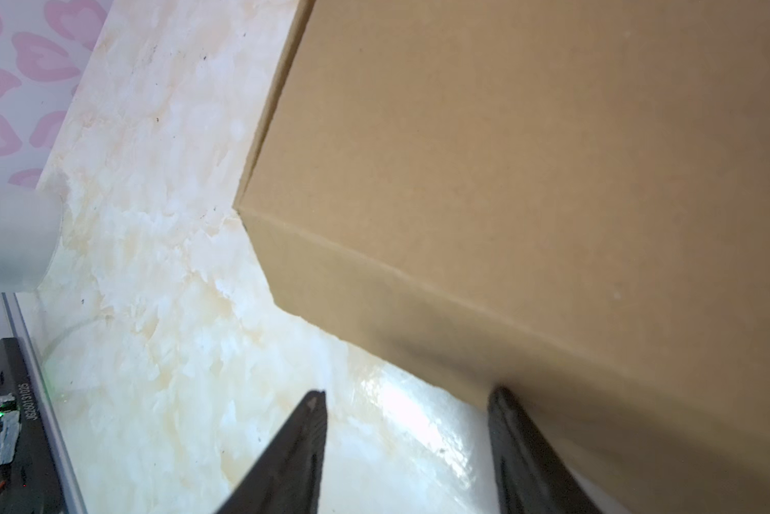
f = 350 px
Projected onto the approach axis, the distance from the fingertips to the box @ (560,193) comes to 1 cm.
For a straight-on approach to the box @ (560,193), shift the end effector 4 cm to the right and 6 cm up.
